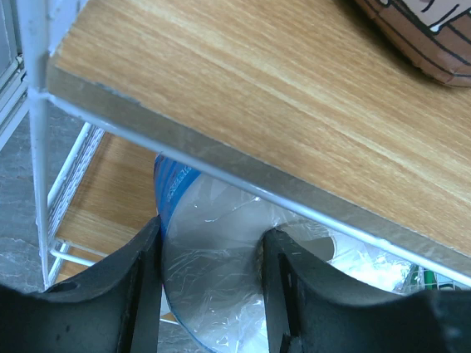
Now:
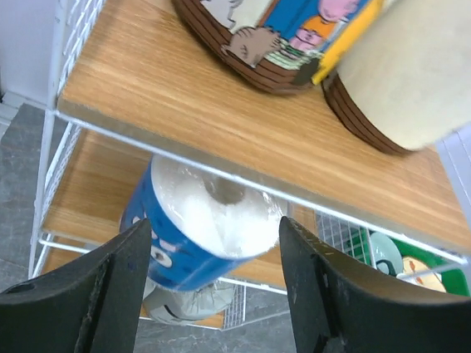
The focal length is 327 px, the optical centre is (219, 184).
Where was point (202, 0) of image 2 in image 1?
out of view
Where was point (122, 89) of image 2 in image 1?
[191, 54]
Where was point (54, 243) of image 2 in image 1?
[68, 256]
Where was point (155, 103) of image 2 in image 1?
[255, 89]
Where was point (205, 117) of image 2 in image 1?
[341, 124]
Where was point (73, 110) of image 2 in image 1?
[79, 95]
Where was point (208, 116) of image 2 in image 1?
[346, 122]
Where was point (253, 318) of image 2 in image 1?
hidden
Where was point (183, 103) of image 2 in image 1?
[303, 92]
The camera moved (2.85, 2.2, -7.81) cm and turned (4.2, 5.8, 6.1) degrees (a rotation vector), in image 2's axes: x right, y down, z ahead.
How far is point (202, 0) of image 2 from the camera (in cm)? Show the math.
Same point in image 1: out of view, so can't triangulate
Depth by eye: about 17.5 cm
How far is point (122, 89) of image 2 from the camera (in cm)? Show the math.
Same point in image 1: (191, 54)
Lens distortion: small
With the camera's turn undone = (191, 54) rotated by (-4.2, -5.8, -6.1) degrees = (146, 85)
Shift in x = 146 - 122 = 24 px
Pixels from centre = 146 - 219 = -73 px
Depth = (focal length * move right - pixels from centre * move ahead) / shift = (327 * 2.85 - (-73) * (-7.81)) / 24 = (931.95 - 570.13) / 24 = 361.82 / 24 = 15.1 cm
